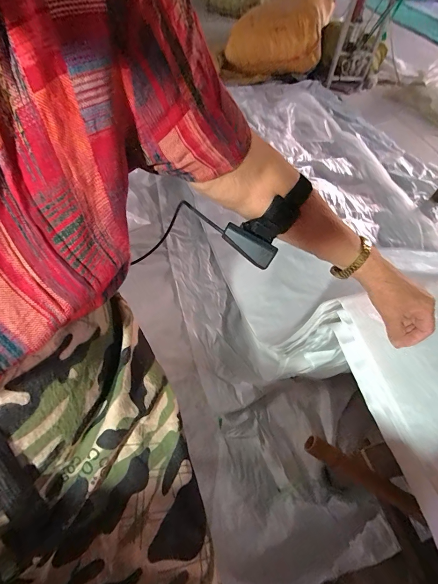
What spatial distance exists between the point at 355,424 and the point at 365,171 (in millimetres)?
1242

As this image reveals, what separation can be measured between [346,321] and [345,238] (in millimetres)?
170

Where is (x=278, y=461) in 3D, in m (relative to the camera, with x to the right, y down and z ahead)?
(0.139, 0.394, 0.715)

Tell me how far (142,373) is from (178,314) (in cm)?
62.3

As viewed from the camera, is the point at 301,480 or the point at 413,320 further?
the point at 301,480

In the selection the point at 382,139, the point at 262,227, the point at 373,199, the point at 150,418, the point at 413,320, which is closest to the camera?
the point at 150,418

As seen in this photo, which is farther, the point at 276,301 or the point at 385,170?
the point at 385,170

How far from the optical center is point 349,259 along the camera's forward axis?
14.50 inches

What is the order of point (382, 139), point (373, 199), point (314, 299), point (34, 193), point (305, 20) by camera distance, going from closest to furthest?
1. point (34, 193)
2. point (314, 299)
3. point (373, 199)
4. point (382, 139)
5. point (305, 20)

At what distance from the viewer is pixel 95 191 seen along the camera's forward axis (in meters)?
0.209

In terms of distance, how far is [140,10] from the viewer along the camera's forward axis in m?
0.176

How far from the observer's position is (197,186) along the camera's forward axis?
0.312 meters

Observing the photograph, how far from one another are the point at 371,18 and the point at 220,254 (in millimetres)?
1919

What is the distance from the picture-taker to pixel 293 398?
0.814 m

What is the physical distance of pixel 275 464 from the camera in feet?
2.343

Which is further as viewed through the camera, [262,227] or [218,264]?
[218,264]

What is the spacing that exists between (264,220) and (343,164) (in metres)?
1.398

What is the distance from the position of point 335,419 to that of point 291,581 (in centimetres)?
34.6

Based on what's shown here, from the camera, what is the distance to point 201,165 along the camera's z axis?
0.911 feet

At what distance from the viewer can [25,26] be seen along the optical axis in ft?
0.471

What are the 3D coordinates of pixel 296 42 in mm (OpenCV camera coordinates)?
(503, -1609, 1985)

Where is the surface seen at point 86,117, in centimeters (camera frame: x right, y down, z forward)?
(-8.0, -10.5, 18.5)

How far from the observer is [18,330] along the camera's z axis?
0.170m
